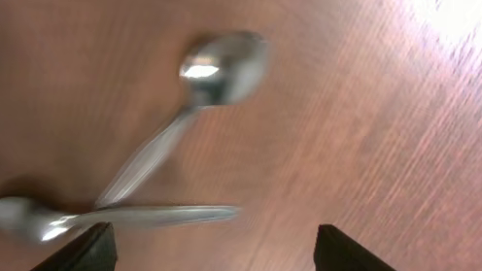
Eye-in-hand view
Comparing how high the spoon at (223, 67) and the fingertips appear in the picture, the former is higher.
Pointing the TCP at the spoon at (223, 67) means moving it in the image up.
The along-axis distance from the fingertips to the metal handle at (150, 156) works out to 61 mm.
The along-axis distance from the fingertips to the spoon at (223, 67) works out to 65 mm.
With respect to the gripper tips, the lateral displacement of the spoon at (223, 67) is 5 mm right.
